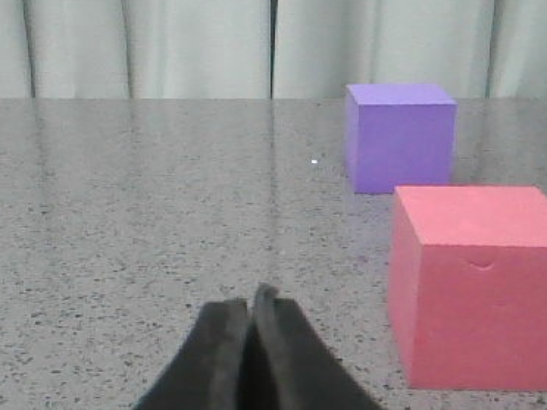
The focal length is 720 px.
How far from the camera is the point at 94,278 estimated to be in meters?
0.364

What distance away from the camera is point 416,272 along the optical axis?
0.884ft

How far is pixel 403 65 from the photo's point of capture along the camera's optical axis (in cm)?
72.3

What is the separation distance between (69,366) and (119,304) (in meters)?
0.051

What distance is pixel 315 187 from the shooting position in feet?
1.591

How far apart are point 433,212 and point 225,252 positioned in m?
0.141

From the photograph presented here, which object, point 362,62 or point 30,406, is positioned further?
point 362,62

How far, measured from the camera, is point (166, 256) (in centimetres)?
38.7

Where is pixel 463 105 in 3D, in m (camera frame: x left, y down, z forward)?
(-0.183, -0.096, 0.700)

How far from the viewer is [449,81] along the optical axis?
0.723 meters

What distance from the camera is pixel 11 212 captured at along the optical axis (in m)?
0.445

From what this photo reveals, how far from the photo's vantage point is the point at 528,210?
11.28 inches

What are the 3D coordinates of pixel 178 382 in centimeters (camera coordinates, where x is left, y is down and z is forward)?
(1.2, 2.2, 9.0)

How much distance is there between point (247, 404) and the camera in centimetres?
10.5

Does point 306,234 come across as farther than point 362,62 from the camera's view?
No

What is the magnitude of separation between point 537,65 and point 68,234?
1.665 ft

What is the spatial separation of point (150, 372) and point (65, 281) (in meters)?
0.095

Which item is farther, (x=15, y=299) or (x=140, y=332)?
(x=15, y=299)

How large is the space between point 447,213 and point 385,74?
18.23 inches

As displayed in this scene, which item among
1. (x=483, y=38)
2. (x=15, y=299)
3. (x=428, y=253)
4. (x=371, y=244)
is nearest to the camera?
(x=428, y=253)

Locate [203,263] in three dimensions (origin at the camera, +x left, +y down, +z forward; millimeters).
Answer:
(37, 31, 378)

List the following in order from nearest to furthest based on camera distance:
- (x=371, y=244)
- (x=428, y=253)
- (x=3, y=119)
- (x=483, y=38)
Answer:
(x=428, y=253) < (x=371, y=244) < (x=3, y=119) < (x=483, y=38)

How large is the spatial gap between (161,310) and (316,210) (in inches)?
5.72
